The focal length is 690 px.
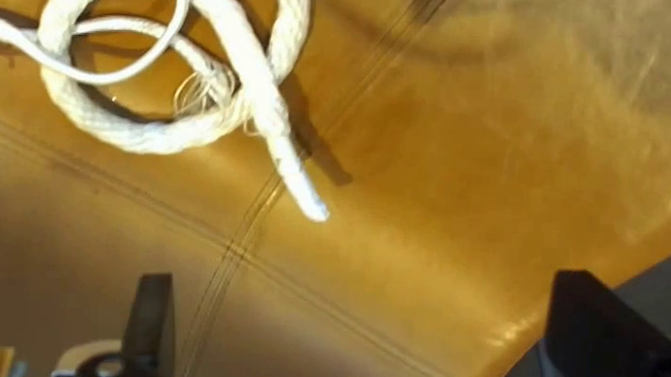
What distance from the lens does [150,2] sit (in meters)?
0.368

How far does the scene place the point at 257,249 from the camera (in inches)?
17.58

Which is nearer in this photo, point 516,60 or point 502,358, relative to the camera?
point 516,60

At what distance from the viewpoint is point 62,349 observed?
1.153 ft

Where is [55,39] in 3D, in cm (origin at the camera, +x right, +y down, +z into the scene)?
(-15.1, -8.1, 36.3)

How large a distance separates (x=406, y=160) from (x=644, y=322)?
0.284 m

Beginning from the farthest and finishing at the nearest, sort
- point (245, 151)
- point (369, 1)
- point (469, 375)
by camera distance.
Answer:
point (469, 375)
point (245, 151)
point (369, 1)

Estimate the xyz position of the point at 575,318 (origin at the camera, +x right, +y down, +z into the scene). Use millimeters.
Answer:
(51, 28, 156)

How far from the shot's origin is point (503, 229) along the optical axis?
0.442 meters

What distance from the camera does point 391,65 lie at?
0.385m

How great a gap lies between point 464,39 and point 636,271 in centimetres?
19.1

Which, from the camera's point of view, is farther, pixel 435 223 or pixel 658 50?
pixel 435 223

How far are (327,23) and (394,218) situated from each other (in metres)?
0.133

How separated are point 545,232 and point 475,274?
5.1 cm

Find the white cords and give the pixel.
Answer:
(252, 70)

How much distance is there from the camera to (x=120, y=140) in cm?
39.9

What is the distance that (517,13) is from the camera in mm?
366

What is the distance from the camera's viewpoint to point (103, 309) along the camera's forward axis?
37.5cm
